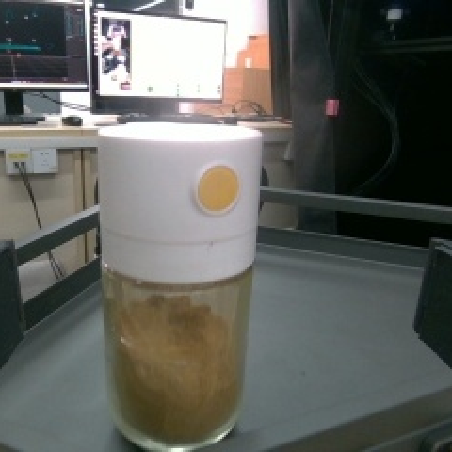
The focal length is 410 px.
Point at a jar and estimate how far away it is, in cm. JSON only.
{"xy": [179, 283], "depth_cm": 14.8}
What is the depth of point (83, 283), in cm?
33.0
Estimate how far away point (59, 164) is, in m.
1.498
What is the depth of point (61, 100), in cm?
189.1
